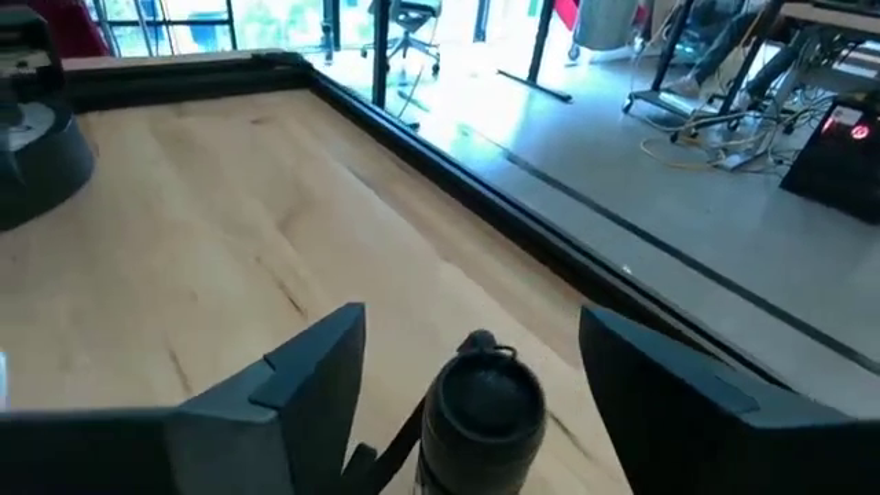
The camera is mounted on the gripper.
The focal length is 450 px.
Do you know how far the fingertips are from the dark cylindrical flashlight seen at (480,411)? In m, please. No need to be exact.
Distance from the claw tips to the dark cylindrical flashlight seen at (480,411) is estimated at 0.02 m.

